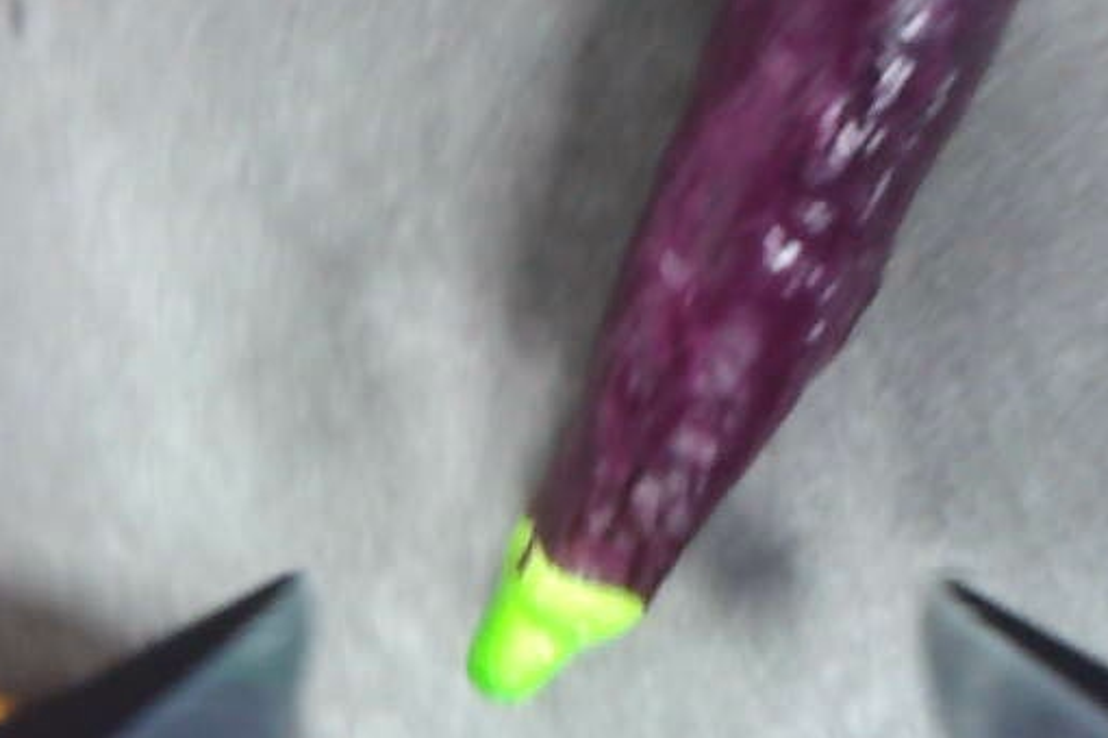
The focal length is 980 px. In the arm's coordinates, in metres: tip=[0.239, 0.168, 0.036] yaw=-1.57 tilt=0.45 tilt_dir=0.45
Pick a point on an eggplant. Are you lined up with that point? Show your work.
Eggplant: pixel (870, 3)
Where the gripper would land: (632, 588)
Error right in the image ≈ 0.032 m
Error up in the image ≈ 0.074 m
Image right, in the arm's axes = (cos(yaw), sin(yaw)) = (cos(-1.57), sin(-1.57)) = (0.001, -1.000)
Image up, in the arm's axes = (-sin(yaw), cos(yaw)) = (1.000, 0.001)
Move = error right × image right + error up × image up = 0.032 × (0.001, -1.000) + 0.074 × (1.000, 0.001) = (0.074, -0.032) m
New position = tip + move = (0.239, 0.168) + (0.074, -0.032) = (0.313, 0.136) m
Distance to move = √(0.074² + (-0.032)²) = 0.081 m
Lined up (within 0.02 m)? 0.081 ≥ 0.02, so no
